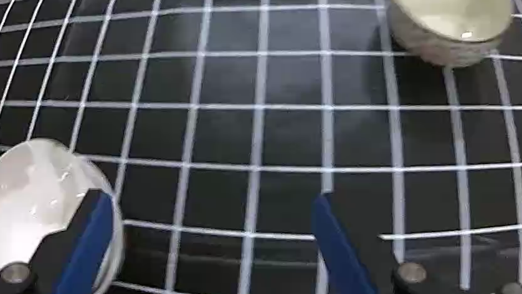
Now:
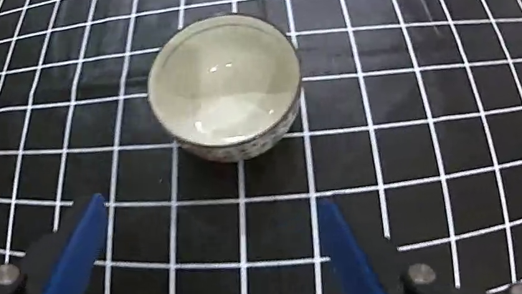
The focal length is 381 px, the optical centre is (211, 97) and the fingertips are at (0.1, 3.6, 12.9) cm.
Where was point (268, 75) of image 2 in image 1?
[465, 0]
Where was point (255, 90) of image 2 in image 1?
[452, 12]
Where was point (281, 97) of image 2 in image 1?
[476, 20]
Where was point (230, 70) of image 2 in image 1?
out of view
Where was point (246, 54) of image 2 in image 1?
out of view
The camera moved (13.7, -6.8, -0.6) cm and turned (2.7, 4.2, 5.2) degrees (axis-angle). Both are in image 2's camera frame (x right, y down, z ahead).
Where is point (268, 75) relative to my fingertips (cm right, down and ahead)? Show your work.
Same point in image 1: (465, 0)
Lens distortion: too large to triangulate
Depth ≈ 27.3 cm
Right of the camera = (x - centre x) × depth / focal length = (268 - 211) × 27.3 / 381 = 4.1 cm
Down from the camera = (y - centre y) × depth / focal length = (75 - 97) × 27.3 / 381 = -1.6 cm
From the fingertips = (right, down, depth) - fingertips = (4.1, -1.6, 27.3) - (0.1, 3.6, 12.9) = (4.0, -5.2, 14.4) cm
Would closing now pinch that exact spot? no
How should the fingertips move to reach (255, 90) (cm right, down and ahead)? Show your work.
Same point in image 1: (452, 12)
Lens distortion: too large to triangulate
Depth ≈ 28.2 cm
Right of the camera = (x - centre x) × depth / focal length = (255 - 211) × 28.2 / 381 = 3.3 cm
Down from the camera = (y - centre y) × depth / focal length = (90 - 97) × 28.2 / 381 = -0.5 cm
From the fingertips = (right, down, depth) - fingertips = (3.3, -0.5, 28.2) - (0.1, 3.6, 12.9) = (3.2, -4.1, 15.3) cm
Would closing now pinch that exact spot? no
